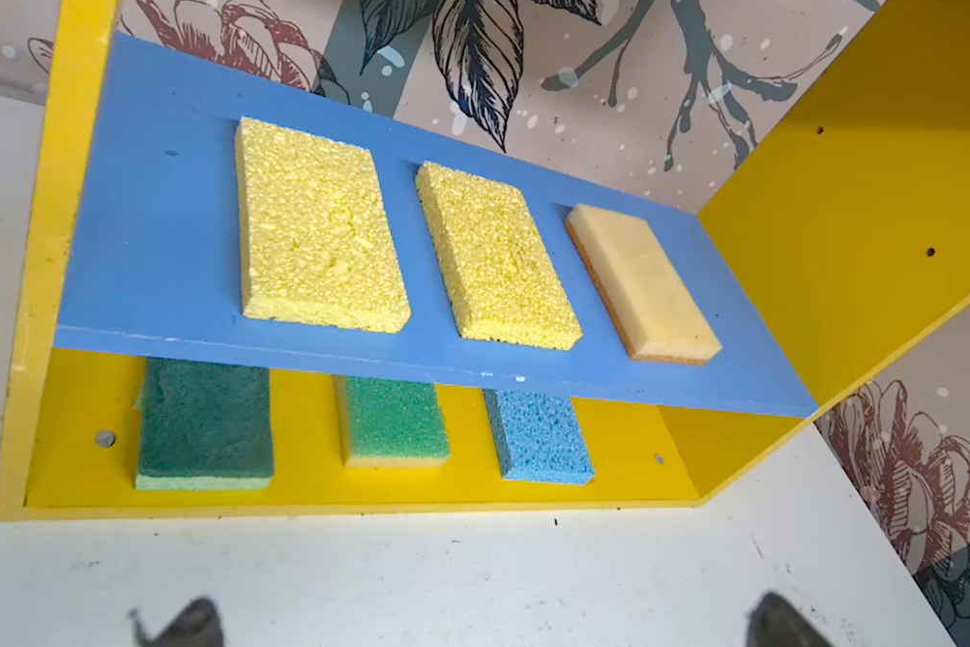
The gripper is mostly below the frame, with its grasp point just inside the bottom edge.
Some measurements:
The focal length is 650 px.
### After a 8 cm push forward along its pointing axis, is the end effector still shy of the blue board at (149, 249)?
Yes

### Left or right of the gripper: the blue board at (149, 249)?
Left

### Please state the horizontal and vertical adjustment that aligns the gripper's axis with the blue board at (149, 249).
Left by 14.4 cm; down by 3.9 cm

